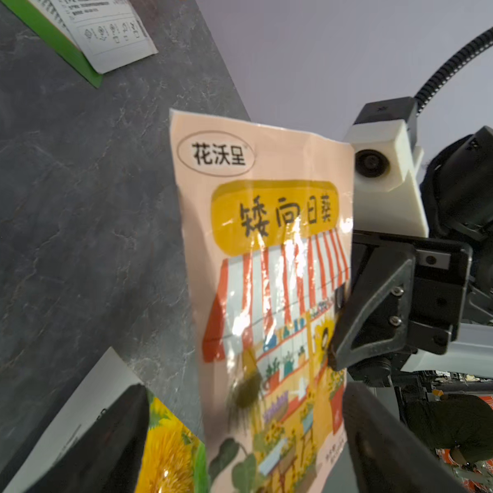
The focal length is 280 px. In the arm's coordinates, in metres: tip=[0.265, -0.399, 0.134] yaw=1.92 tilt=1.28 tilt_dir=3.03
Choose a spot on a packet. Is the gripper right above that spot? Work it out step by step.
Packet: at (263, 180)
Where the gripper would land: (241, 399)
Gap right in the image ~ -0.031 m (measured in the arm's xy plane; from this camera angle, the point appears right of the landing spot)
Gap up in the image ~ 0.055 m
Image right, in the arm's axes = (cos(yaw), sin(yaw)) = (cos(1.92), sin(1.92)) = (-0.342, 0.940)
Image up, in the arm's axes = (-sin(yaw), cos(yaw)) = (-0.940, -0.342)
Move = gap right * image right + gap up * image up = -0.031 * (-0.342, 0.940) + 0.055 * (-0.940, -0.342) = (-0.041, -0.048) m
Target = tip + move = (0.265, -0.399) + (-0.041, -0.048) = (0.224, -0.447) m
Distance to move = sqrt((-0.041)**2 + (-0.048)**2) = 0.063 m
Lined up (within 0.02 m)? 0.063 >= 0.02, so no
